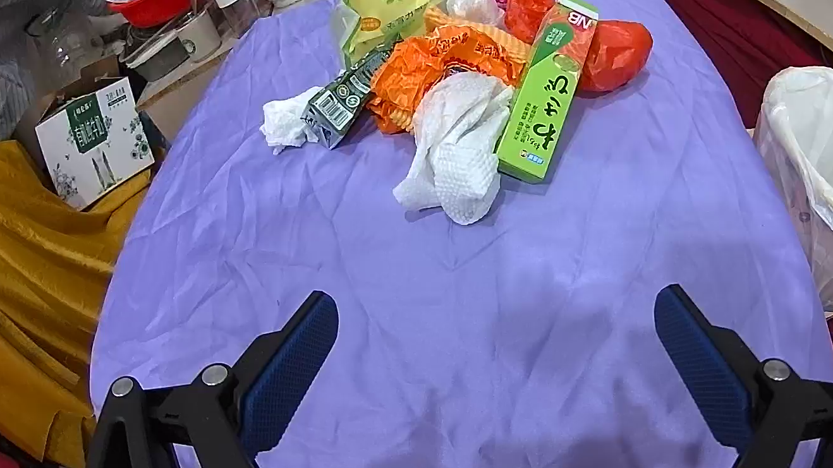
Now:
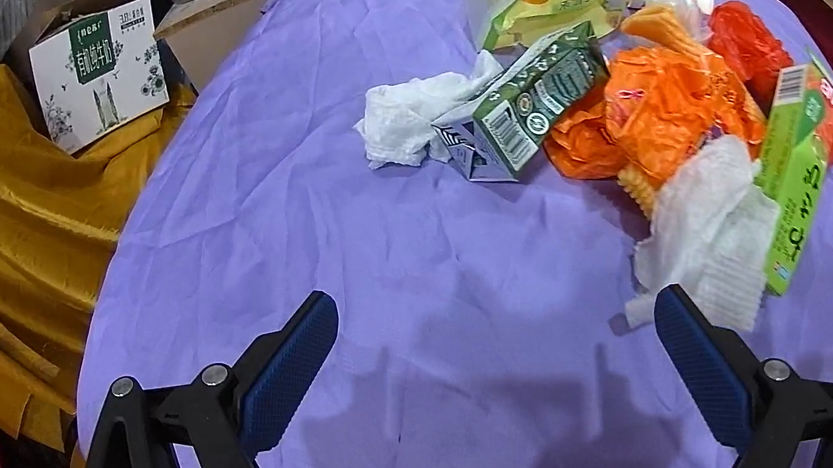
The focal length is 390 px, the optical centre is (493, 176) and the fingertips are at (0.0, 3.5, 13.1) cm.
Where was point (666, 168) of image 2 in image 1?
[412, 103]
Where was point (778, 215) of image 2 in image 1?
[511, 115]
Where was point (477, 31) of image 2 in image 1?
[341, 59]
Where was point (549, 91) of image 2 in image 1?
[361, 81]
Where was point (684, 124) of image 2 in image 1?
[420, 73]
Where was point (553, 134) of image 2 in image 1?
[370, 108]
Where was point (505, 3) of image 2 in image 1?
[346, 36]
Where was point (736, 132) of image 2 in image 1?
[493, 72]
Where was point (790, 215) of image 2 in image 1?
[531, 115]
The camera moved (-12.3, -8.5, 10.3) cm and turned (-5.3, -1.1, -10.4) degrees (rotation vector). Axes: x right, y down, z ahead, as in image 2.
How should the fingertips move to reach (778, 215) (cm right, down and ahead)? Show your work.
In image 1: (511, 115)
Lens distortion: too large to triangulate
Estimated depth ≈ 16.1 cm
Right of the camera ≈ 14.7 cm
Down from the camera ≈ 2.0 cm
From the fingertips = (right, down, depth) − fingertips = (14.7, 2.0, 16.1) − (0.0, 3.5, 13.1) = (14.7, -1.5, 3.0) cm
Between the fingers? no
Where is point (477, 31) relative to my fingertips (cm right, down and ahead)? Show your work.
In image 1: (341, 59)
Lens distortion: too large to triangulate
Estimated depth ≈ 29.2 cm
Right of the camera ≈ -1.3 cm
Down from the camera ≈ -11.4 cm
From the fingertips = (right, down, depth) − fingertips = (-1.3, -11.4, 29.2) − (0.0, 3.5, 13.1) = (-1.3, -14.9, 16.1) cm
Between the fingers? no
